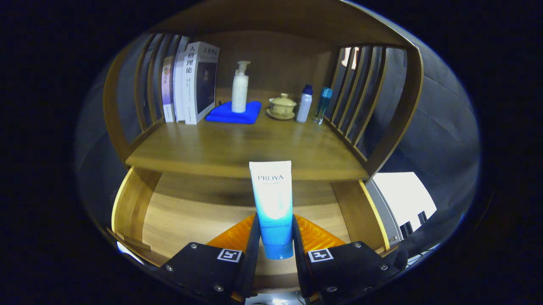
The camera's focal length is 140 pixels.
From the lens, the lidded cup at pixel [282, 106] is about 36 centimeters away.
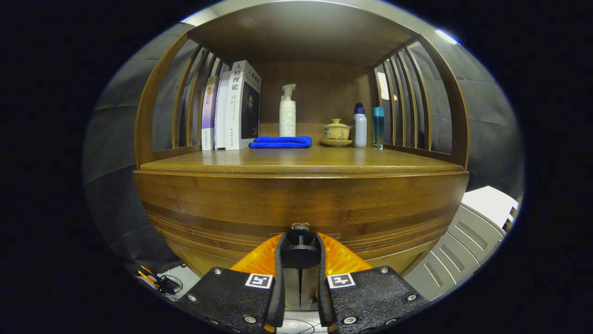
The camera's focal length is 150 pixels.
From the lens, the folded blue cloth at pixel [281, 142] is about 34 centimeters away.
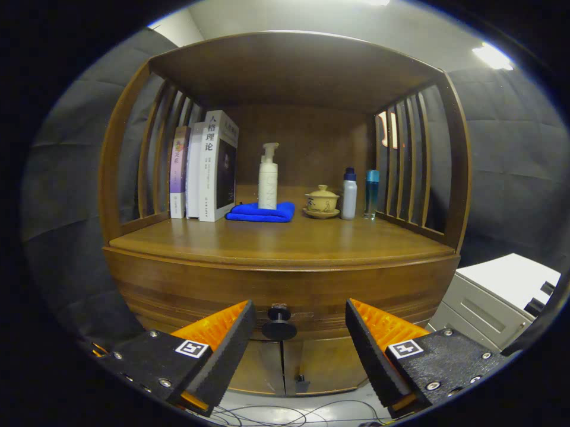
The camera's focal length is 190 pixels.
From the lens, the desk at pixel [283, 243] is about 27 centimeters away.
